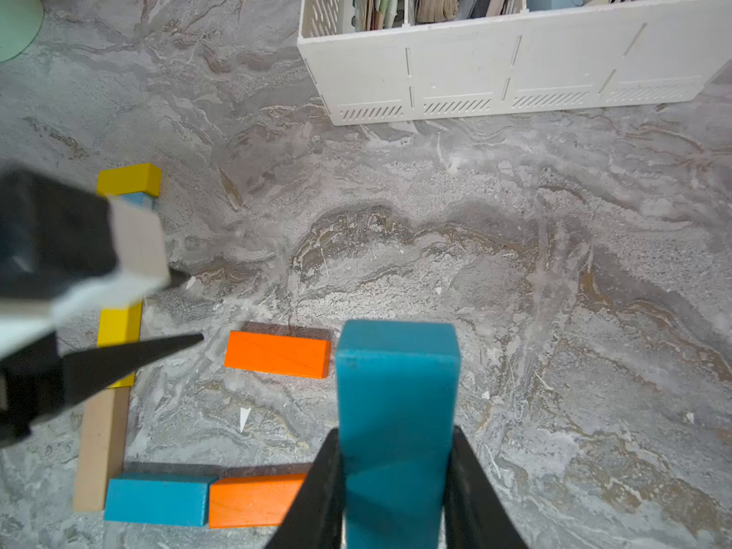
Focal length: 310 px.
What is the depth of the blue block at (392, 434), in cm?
7.8
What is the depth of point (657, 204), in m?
0.260
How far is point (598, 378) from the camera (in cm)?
23.8
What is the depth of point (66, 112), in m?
0.382
